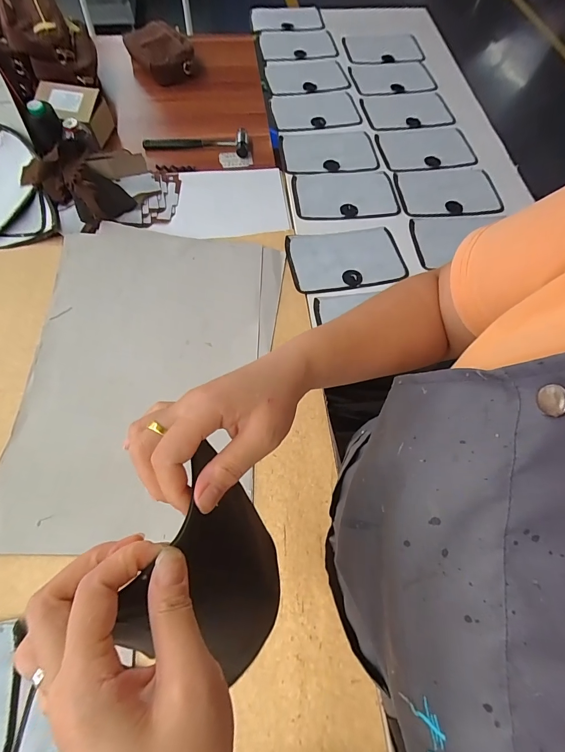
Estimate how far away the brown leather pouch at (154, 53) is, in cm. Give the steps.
Endpoints: (148, 22), (179, 84)
Physical size ≈ 18.1 cm
Size in pixels = √((179 − 148)² + (84 − 22)²) = 69 px
Focal length ≈ 350 px
Depth = focal length × physical size ÷ size in pixels = 350 × 18.1 ÷ 69 = 91.8 cm
